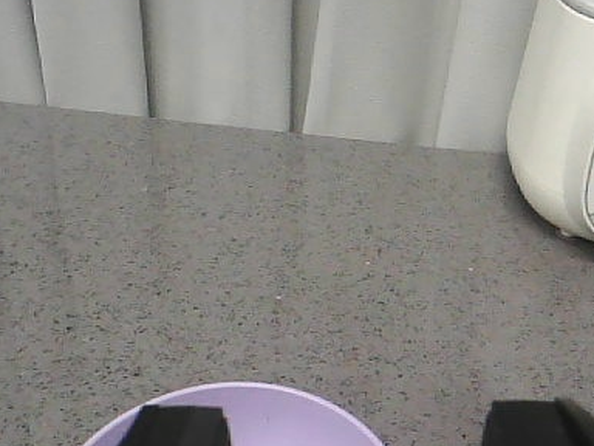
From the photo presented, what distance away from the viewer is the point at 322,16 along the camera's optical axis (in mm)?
657

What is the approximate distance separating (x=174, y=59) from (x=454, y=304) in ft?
1.196

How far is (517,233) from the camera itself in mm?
575

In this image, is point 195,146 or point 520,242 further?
point 195,146

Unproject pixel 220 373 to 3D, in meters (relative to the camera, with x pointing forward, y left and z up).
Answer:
(0.429, 0.043, -0.085)

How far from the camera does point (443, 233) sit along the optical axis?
1.879 feet

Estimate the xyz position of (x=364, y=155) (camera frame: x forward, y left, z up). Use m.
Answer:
(0.682, -0.060, 0.060)

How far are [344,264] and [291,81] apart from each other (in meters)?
0.236

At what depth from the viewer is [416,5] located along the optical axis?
65.8 cm

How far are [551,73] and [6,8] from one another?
0.461 m

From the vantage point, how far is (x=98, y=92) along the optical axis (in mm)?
721

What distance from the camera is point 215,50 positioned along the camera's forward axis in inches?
27.34

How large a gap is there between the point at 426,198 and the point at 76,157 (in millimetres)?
289

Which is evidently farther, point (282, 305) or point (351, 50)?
point (351, 50)

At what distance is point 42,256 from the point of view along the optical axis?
52.3 centimetres

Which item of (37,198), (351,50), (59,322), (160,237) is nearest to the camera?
(59,322)

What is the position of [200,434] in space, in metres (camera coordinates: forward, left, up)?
(0.102, 0.013, -0.028)

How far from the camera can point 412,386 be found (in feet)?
1.396

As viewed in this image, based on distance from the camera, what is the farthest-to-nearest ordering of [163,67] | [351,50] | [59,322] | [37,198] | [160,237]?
[163,67], [351,50], [37,198], [160,237], [59,322]

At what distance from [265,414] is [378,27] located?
0.419 metres

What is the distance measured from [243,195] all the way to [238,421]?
0.953 ft

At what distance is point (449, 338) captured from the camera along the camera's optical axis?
46.3 cm

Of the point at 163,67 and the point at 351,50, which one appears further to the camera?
the point at 163,67
